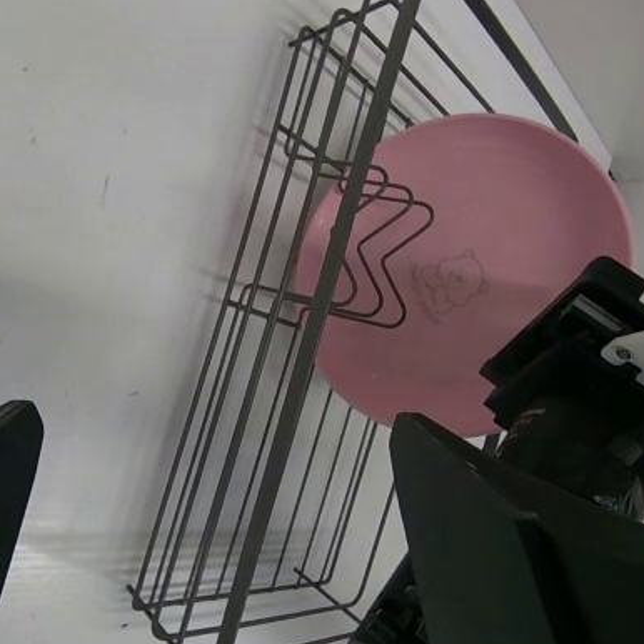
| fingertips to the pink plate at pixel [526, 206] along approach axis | 23.0 cm |
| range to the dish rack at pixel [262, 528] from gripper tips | 17.9 cm |
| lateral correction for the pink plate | 17.5 cm right |
